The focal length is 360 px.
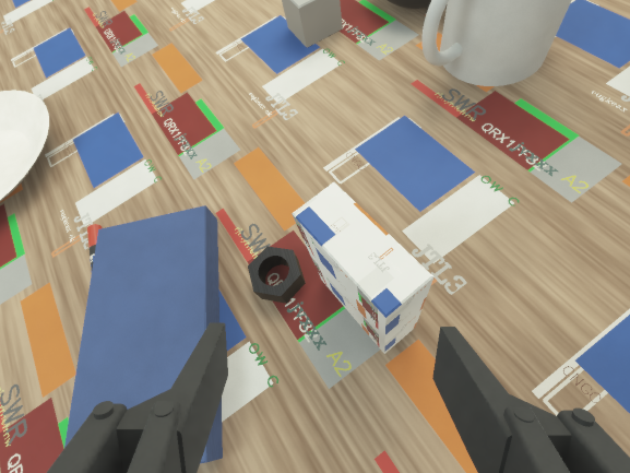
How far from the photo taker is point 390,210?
25.8 cm

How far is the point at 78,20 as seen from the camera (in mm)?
450

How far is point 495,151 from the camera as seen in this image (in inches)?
10.44

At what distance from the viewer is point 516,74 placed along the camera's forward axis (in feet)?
0.926

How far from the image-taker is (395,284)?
139 millimetres

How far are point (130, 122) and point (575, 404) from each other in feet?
1.327

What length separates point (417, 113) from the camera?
293 millimetres

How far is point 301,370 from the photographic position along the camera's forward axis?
0.722ft

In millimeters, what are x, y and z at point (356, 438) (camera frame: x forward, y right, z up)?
(200, 23, -112)

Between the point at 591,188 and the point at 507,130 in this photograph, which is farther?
the point at 507,130

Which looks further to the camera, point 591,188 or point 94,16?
point 94,16

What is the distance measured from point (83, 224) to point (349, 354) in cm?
24.5

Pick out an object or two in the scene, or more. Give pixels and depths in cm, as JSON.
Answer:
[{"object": "cube", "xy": [311, 8], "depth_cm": 32.1}, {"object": "nut", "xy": [270, 262], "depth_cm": 24.6}, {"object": "mug", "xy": [497, 23], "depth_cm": 24.8}, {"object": "box", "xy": [364, 265], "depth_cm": 14.5}]

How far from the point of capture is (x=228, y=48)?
372 mm

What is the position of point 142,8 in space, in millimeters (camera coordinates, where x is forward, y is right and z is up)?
(436, -212, 280)

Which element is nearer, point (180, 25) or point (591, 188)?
point (591, 188)

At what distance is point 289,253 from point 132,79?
287 mm

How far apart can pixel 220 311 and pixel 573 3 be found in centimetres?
39.5
